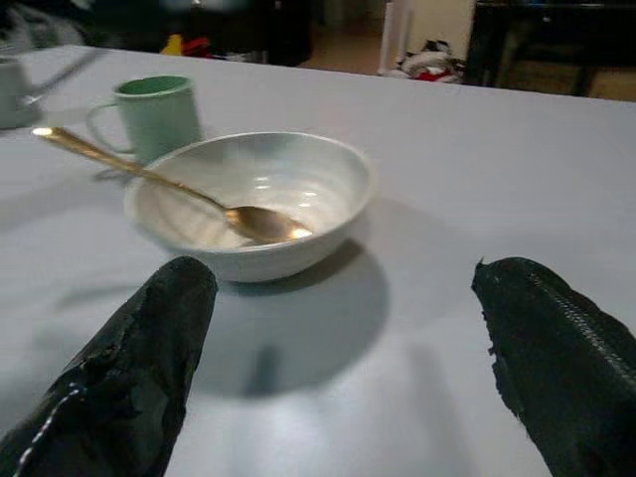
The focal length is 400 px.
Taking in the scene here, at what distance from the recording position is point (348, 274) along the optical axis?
0.894ft

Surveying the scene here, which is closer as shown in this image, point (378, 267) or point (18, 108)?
point (378, 267)

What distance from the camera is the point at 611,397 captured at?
2.37 inches

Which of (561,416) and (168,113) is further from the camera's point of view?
(168,113)

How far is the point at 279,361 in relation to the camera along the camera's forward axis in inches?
8.62

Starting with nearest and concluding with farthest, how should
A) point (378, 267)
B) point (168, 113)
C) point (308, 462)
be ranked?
point (308, 462), point (378, 267), point (168, 113)

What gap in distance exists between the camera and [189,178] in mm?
296

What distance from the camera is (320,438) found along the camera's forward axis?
7.24 inches

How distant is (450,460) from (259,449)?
0.274 ft

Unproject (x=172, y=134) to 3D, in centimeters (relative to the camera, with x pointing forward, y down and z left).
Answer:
(40.6, -10.0, 14.5)

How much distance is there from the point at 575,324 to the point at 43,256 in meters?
0.346

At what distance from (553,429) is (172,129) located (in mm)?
405

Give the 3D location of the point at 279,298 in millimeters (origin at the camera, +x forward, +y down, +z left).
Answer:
(256, 41, 23)

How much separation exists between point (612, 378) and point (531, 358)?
0.016m

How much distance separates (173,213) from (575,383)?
25.3 centimetres

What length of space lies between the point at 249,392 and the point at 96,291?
0.139 meters

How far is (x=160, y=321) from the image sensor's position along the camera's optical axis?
0.073 meters

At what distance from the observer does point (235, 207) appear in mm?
310

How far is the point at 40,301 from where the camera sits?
0.874 ft

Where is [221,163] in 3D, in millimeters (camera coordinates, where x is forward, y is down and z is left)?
(312, -54, 73)

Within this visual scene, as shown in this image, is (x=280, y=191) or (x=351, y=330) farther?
(x=280, y=191)

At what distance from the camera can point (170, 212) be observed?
273 millimetres

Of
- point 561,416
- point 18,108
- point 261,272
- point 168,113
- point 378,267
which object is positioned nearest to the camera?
point 561,416
